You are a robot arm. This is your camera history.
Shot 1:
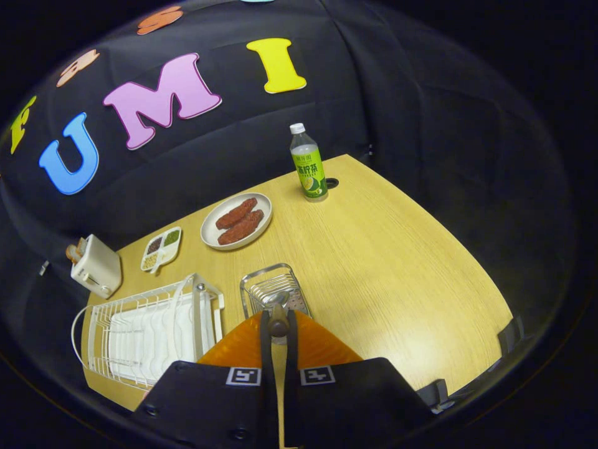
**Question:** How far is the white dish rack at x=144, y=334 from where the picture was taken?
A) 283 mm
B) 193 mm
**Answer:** A)

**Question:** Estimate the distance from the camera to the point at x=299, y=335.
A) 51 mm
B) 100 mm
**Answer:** B)

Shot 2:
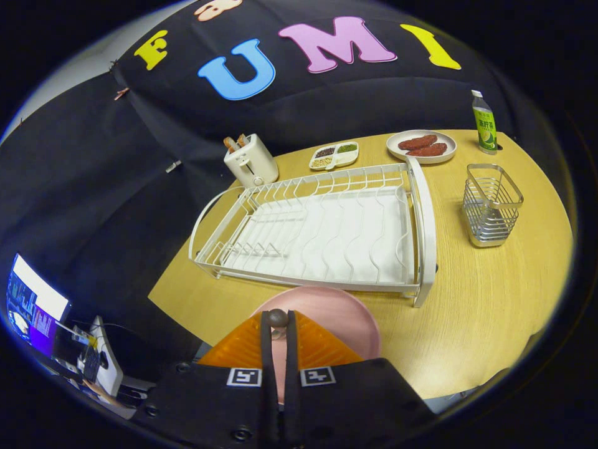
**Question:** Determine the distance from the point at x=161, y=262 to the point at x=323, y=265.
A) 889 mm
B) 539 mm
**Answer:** A)

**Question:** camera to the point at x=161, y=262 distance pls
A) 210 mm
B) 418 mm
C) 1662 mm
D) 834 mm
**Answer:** D)

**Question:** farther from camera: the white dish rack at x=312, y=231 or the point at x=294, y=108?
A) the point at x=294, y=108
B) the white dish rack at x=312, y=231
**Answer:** A)

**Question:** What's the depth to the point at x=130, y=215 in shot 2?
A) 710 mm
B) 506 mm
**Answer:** A)

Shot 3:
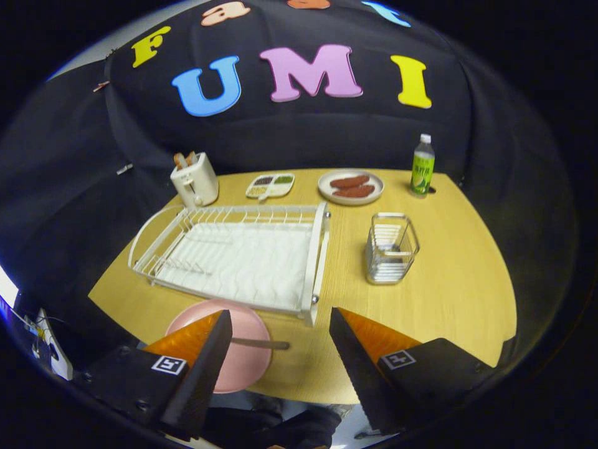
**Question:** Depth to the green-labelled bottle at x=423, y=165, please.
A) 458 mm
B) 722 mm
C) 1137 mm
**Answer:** A)

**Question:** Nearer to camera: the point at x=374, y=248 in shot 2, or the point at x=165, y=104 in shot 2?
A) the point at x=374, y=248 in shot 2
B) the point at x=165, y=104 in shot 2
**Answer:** A)

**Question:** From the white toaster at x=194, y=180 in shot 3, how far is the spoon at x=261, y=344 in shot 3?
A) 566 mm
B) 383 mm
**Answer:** A)

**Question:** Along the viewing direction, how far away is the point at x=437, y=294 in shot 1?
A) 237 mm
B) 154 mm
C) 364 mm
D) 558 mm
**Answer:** A)

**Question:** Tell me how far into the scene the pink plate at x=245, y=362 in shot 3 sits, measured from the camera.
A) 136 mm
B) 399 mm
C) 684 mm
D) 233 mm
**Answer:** D)

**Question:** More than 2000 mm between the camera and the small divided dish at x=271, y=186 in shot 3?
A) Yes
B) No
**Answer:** B)

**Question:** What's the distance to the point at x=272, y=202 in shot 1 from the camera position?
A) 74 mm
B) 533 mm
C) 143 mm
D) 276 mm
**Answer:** B)

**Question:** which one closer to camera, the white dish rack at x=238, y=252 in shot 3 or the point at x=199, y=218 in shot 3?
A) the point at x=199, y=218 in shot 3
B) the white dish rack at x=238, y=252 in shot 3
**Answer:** B)

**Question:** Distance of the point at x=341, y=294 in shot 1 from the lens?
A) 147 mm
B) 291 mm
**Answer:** B)

